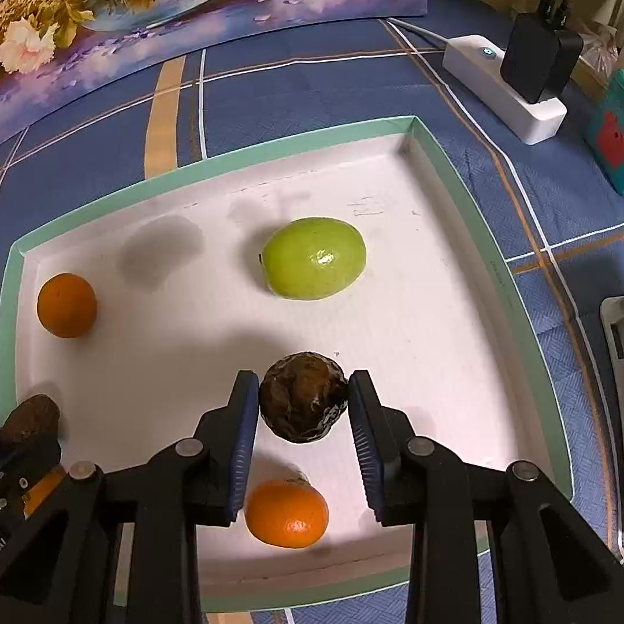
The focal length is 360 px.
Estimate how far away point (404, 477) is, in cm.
7.0
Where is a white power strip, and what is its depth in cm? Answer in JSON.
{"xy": [472, 58], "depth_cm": 22.0}
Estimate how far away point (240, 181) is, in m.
0.210
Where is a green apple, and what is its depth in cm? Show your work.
Pixel: (315, 256)
Endpoints: (265, 274), (363, 241)
Apparent span = √((363 - 265)² + (274 - 241)²) = 103 px
Actual span ≈ 4.7 cm
Distance = focal length · actual span / apparent span = 360 · 4.7 / 103 = 16.4 cm
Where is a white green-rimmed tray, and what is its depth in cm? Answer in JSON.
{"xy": [434, 316], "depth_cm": 17.3}
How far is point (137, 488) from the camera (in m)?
0.066
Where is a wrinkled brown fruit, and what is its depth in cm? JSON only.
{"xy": [302, 392], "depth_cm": 10.7}
